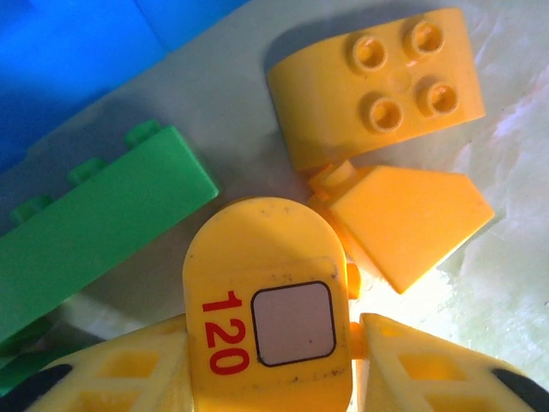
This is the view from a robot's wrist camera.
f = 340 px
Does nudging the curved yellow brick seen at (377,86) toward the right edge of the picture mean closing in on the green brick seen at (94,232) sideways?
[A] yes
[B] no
[B]
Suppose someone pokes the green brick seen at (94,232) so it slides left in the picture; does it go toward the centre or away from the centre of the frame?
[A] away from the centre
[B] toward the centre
[A]
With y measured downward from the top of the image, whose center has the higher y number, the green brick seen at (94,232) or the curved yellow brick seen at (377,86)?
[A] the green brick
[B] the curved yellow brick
[A]
